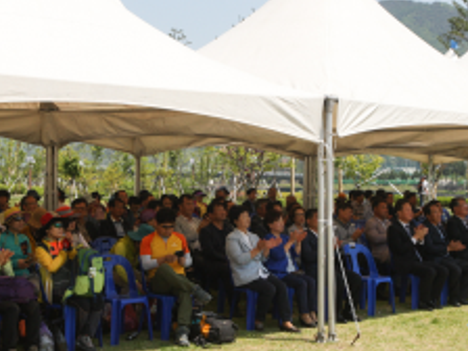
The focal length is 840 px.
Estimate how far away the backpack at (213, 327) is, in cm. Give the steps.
Edge pixels: (190, 327), (235, 328)
Physical size ≈ 38.5 cm
Size in pixels = √((235 − 190)² + (328 − 327)²) = 45 px
Depth = focal length × physical size ÷ size in pixels = 840 × 38.5 ÷ 45 = 718.7 cm
